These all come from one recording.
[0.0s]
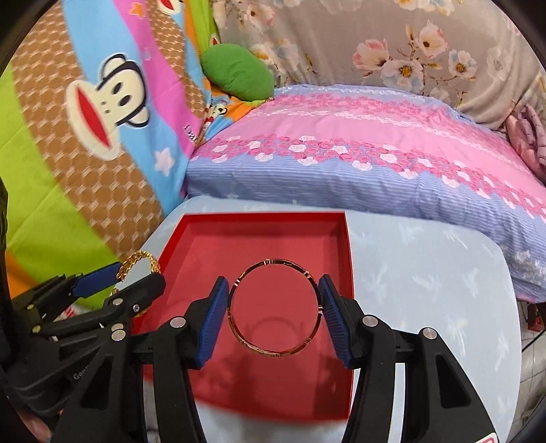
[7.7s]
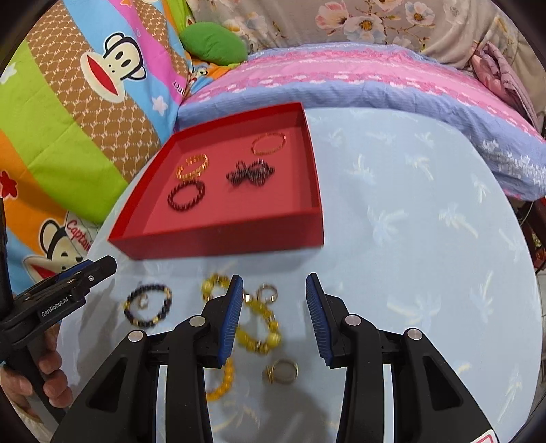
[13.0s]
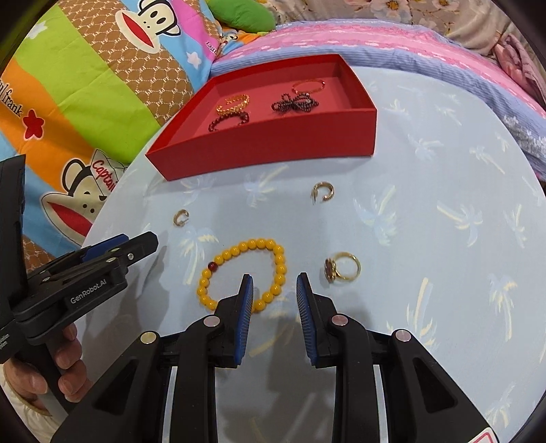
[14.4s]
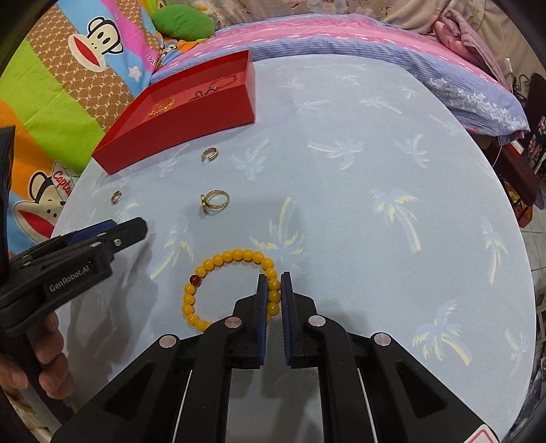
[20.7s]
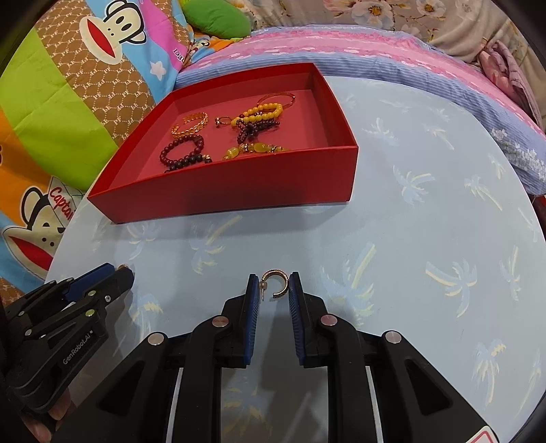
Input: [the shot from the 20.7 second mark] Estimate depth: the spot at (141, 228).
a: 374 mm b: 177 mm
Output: b
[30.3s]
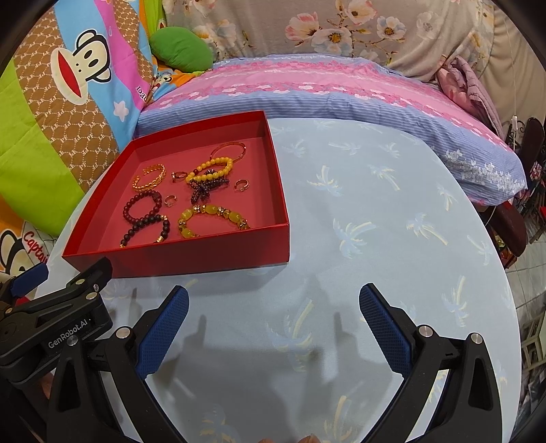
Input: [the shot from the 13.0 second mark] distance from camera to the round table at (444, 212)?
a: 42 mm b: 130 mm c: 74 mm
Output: b
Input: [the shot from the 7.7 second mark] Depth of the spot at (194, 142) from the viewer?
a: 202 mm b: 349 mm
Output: b
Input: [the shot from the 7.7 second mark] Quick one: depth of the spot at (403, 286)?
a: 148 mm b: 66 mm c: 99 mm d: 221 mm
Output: a
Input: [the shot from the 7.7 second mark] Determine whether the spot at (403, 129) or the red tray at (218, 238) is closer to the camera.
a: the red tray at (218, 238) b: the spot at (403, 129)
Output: a
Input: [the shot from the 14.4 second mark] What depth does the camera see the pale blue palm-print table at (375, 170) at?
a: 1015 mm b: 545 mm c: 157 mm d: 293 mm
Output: c
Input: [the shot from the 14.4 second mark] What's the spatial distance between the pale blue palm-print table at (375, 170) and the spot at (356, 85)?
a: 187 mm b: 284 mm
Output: a
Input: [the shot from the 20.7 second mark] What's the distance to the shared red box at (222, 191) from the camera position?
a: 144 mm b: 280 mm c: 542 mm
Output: a
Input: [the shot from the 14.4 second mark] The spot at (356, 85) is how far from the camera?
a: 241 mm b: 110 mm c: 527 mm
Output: a
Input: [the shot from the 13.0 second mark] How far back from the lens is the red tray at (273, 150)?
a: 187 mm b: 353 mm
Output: a
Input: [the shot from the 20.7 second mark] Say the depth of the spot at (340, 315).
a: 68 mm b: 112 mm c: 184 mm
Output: b
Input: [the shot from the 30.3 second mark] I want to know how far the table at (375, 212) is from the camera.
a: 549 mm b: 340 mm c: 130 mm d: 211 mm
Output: d
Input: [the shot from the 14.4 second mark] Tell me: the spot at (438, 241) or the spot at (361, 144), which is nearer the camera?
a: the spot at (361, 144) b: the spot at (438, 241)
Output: b
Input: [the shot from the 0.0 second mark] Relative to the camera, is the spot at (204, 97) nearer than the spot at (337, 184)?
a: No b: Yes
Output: a
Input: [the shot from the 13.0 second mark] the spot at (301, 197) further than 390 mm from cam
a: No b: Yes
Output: a
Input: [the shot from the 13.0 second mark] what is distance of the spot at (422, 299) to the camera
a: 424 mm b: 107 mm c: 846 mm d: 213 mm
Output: b
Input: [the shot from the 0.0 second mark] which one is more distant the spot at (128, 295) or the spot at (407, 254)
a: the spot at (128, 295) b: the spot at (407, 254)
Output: b
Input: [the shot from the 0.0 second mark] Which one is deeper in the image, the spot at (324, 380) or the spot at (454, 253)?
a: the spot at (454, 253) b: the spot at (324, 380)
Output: a
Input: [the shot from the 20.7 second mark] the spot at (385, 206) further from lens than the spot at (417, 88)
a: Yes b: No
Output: b
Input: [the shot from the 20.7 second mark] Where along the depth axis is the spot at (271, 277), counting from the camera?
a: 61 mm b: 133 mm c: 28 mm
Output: b
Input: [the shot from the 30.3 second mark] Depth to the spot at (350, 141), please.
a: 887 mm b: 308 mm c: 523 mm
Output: b
